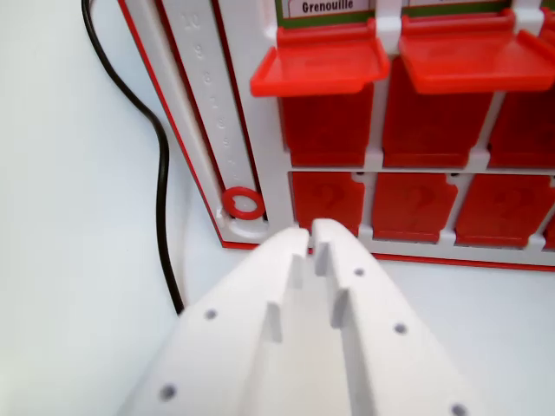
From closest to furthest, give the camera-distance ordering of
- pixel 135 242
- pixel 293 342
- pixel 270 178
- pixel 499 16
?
pixel 499 16, pixel 270 178, pixel 293 342, pixel 135 242

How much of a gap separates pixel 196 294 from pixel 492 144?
0.150m

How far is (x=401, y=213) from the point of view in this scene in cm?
11.9

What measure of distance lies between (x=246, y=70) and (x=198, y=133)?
0.034 meters

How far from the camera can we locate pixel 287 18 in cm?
8.1

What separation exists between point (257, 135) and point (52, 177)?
164 mm

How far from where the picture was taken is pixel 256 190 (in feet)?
0.418

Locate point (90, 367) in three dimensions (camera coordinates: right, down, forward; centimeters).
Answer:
(-10.8, 9.8, 17.2)

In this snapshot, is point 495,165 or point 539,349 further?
point 539,349

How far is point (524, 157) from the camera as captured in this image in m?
0.093

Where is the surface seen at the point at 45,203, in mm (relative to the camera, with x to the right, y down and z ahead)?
(-149, 4, 192)

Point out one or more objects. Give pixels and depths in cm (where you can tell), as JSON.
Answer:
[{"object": "red ring", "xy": [243, 204]}, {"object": "pale counter", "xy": [69, 260], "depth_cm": 18.3}, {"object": "red-and-white game board", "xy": [260, 130], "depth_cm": 10.3}, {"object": "numbered white slider track", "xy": [212, 104], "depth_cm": 10.3}, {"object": "black cable", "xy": [161, 182]}]

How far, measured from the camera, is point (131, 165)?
0.601 feet

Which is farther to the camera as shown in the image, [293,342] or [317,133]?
[293,342]

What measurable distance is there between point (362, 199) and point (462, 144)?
0.038m

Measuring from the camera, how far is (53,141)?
19.8 cm

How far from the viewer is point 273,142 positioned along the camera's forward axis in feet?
0.348

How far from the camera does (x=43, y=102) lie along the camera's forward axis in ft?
0.667
